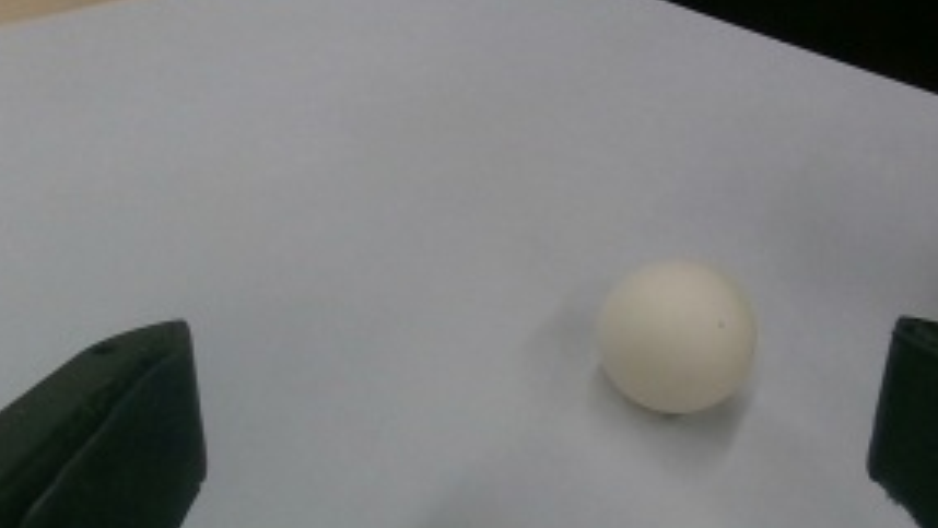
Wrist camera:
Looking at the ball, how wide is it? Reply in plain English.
Best guess: 3.8cm.

